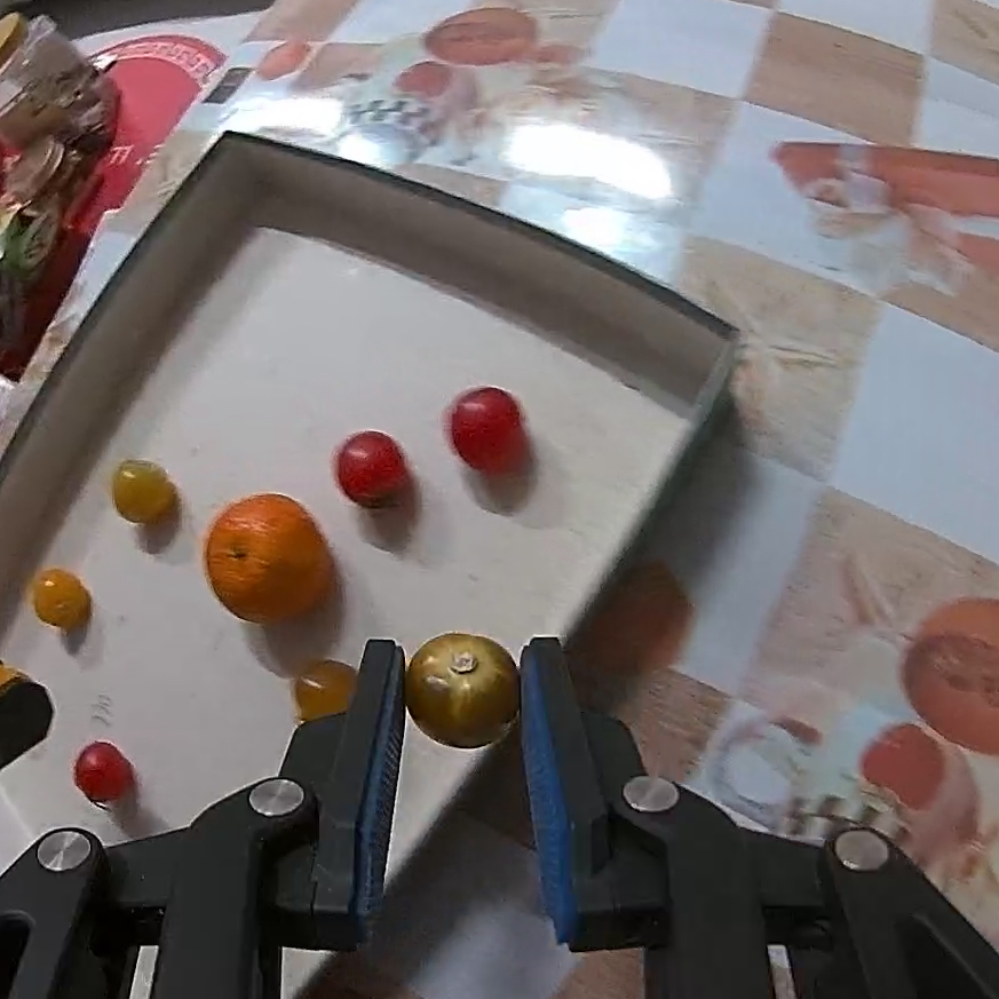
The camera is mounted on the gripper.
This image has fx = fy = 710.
**Question:** If the camera fired its flash, would the orange at [266, 559] catch less of that light than the brownish-yellow tomato at [464, 690]?
A) yes
B) no
**Answer:** A) yes

**Question:** If both were the same real size, which would look smaller in the photo: the brownish-yellow tomato at [464, 690] or the orange at [266, 559]?
A) the orange
B) the brownish-yellow tomato
**Answer:** A) the orange

**Question:** If the gripper were lined up over the brownish-yellow tomato at [464, 690] but meant to reach the orange at [266, 559], which way should it shift in the image, left or right?
A) right
B) left
**Answer:** B) left

**Question:** If this photo were rotated 180 degrees, would the orange at [266, 559] end up left of centre?
A) no
B) yes
**Answer:** A) no

